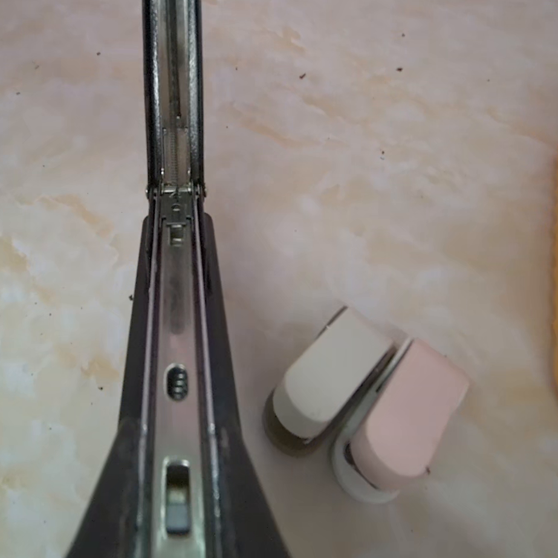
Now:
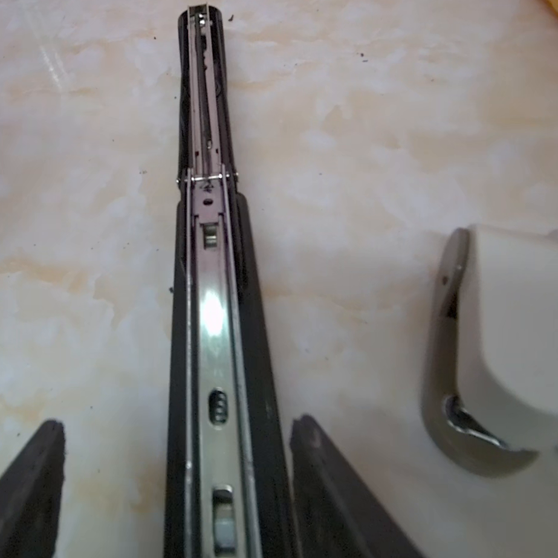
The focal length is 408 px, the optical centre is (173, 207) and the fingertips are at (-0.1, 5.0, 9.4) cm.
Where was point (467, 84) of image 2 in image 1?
[445, 212]
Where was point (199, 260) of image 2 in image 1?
[163, 252]
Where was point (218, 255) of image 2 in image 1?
[184, 253]
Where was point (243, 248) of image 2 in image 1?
[206, 257]
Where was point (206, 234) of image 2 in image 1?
[173, 235]
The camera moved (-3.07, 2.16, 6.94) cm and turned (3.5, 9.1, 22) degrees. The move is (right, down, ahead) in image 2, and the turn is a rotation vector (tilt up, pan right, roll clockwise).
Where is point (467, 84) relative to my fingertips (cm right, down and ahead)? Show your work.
Match in image 1: (445, 212)
Lens distortion: small
With the camera's turn undone = (445, 212) rotated by (-3.5, -9.1, -22) degrees = (349, 153)
Disparity in x = 349 - 467 = -118 px
Pixels from centre = 349 - 173 = 176 px
Depth = (focal length · move right - pixels from centre · move ahead) / disparity = (408 · (-3.07) - 176 · 6.94) / (-118) = (-1252.56 - 1221.44) / (-118) = -2474 / (-118) = 21.0 cm
Right of the camera ≈ 15.2 cm
Down from the camera ≈ -5.9 cm
From the fingertips = (right, down, depth) - fingertips = (15.2, -5.9, 21.0) - (-0.1, 5.0, 9.4) = (15.3, -10.9, 11.6) cm
Is that point where the fingertips would close? no
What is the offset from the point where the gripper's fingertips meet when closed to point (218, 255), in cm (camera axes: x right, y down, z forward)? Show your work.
Match in image 1: (184, 253)
Lens distortion: small
With the camera's turn undone = (184, 253) rotated by (-3.5, -9.1, -22) degrees = (142, 283)
Disparity in x = 142 - 218 = -76 px
Pixels from centre = 142 - 173 = -31 px
Depth = (focal length · move right - pixels from centre · move ahead) / disparity = (408 · (-3.07) - (-31) · 6.94) / (-76) = (-1252.56 - (-215.14)) / (-76) = -1037.42 / (-76) = 13.7 cm
Right of the camera = (x - centre x) · depth / focal length = (218 - 173) · 13.7 / 408 = 1.5 cm
Down from the camera = (y - centre y) · depth / focal length = (255 - 207) · 13.7 / 408 = 1.6 cm
From the fingertips = (right, down, depth) - fingertips = (1.5, 1.6, 13.7) - (-0.1, 5.0, 9.4) = (1.6, -3.4, 4.3) cm
Is that point where the fingertips would close? no
